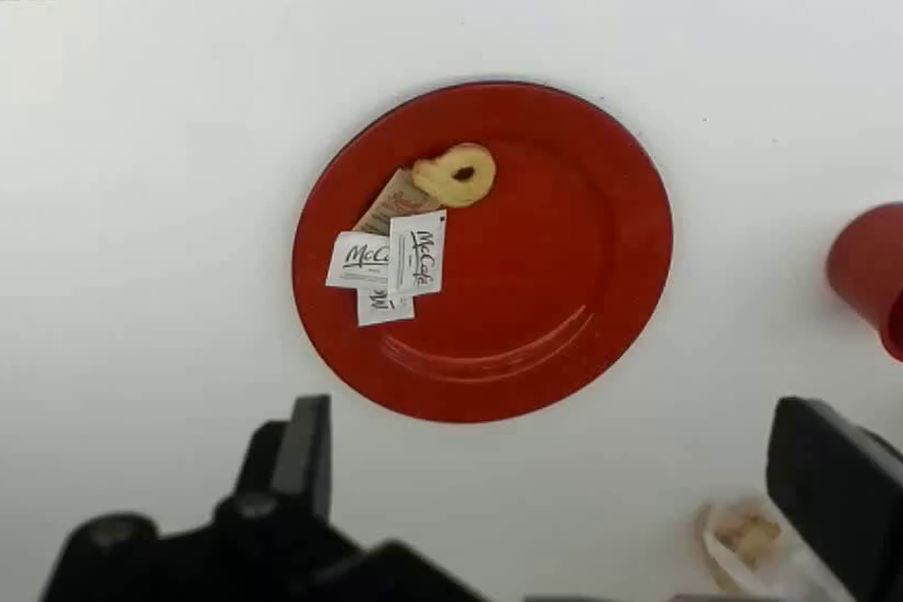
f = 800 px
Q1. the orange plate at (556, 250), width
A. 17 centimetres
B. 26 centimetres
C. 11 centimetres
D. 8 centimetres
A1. B

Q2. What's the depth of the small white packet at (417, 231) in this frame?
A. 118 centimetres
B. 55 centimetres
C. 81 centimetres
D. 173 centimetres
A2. B

